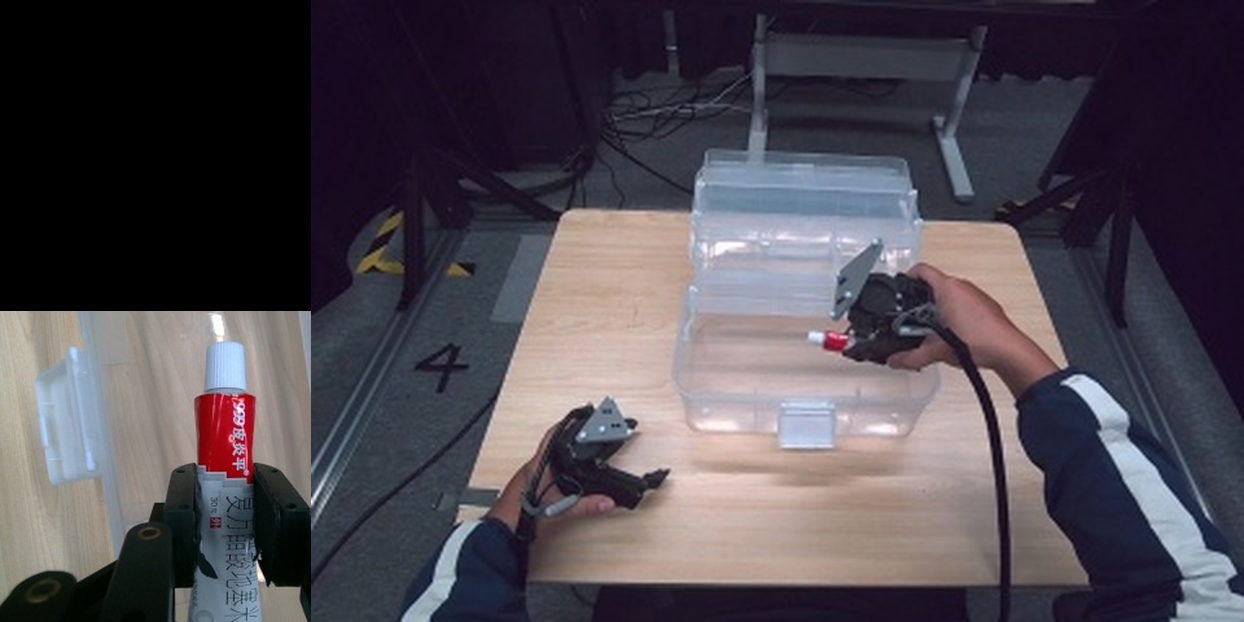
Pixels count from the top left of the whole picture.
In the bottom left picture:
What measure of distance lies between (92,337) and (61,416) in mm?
97

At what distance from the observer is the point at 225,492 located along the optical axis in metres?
0.09

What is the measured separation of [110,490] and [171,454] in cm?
5.9

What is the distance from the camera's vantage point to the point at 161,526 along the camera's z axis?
0.233 ft

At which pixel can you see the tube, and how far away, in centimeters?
(226,434), 8.5 centimeters

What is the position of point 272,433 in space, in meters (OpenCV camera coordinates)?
(0.110, -0.031, 0.251)

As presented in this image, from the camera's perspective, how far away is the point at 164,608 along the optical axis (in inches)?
1.87

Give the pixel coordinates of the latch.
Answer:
[66, 418]

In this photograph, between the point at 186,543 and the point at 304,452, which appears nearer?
the point at 186,543

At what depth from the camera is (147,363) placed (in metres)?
0.25

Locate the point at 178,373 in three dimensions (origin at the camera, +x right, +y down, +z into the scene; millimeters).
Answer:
(20, -82, 249)

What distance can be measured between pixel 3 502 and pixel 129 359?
152 millimetres

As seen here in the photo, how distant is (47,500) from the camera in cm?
24.0

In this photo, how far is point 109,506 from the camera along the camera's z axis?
24.2 centimetres

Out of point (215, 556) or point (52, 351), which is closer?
point (215, 556)

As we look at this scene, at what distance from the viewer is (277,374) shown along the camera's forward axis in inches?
9.95

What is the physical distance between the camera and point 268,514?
72 mm

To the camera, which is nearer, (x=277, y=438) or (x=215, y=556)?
(x=215, y=556)

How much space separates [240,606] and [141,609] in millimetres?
49
